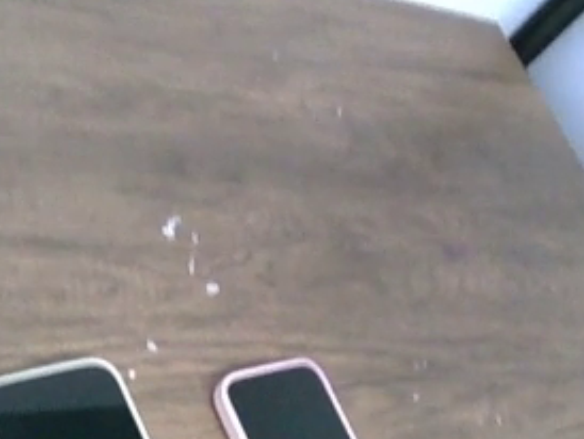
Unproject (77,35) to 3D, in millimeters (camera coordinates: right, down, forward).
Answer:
(-146, -124, 571)

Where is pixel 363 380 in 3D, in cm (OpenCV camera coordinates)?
(4.4, 10.1, 52.2)

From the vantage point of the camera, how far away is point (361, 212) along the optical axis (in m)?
0.624

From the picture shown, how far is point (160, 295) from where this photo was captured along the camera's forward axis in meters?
0.475

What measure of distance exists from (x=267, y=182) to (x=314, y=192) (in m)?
0.040

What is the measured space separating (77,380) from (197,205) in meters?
0.168

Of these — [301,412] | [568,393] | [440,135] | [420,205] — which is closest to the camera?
[301,412]

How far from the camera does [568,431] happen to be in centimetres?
60.1

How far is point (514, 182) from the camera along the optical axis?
77.1cm

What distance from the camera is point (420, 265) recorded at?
0.625 m

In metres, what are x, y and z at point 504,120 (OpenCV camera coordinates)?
(0.199, -0.092, 0.828)

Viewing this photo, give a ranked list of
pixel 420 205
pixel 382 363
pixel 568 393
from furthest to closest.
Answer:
pixel 420 205 > pixel 568 393 > pixel 382 363

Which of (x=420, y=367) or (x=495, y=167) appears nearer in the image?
(x=420, y=367)

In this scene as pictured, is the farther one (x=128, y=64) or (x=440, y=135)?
(x=440, y=135)

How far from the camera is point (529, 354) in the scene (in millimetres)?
632

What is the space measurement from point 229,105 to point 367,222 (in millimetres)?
131

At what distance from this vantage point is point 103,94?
54.9 centimetres

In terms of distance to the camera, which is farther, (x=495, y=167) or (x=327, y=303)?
(x=495, y=167)

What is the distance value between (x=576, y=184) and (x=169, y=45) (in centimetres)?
43.0

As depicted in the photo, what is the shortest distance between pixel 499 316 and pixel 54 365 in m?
0.362

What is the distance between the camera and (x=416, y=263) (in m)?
0.623

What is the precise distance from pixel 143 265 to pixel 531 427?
29.7 centimetres

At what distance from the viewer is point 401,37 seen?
0.819 meters
